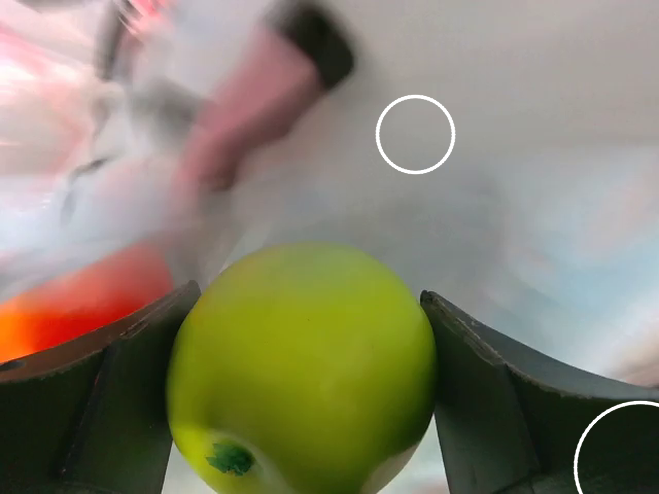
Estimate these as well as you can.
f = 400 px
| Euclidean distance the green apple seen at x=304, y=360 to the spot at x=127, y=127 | 15.5 cm |
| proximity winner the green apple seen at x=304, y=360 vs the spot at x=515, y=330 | the green apple seen at x=304, y=360 |
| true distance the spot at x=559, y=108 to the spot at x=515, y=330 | 13.2 cm |
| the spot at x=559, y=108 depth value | 21.8 cm |
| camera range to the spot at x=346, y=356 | 9.7 cm |
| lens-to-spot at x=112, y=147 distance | 19.0 cm |
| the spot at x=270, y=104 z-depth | 19.6 cm |
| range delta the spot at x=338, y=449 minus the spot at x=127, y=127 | -9.6 cm |
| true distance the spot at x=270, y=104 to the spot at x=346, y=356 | 14.2 cm |
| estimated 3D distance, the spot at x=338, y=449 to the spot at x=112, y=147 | 17.1 cm |
